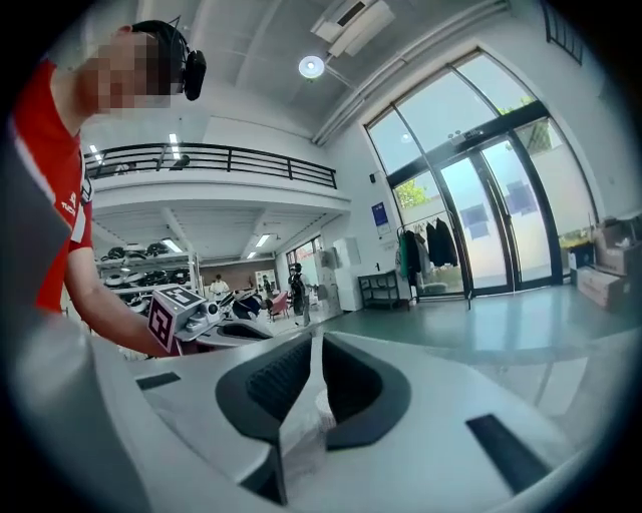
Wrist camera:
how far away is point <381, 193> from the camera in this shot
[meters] ~2.50 m
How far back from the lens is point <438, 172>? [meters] ~1.88 m
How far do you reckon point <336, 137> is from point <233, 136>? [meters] ~2.37 m
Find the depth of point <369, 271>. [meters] ~2.83 m
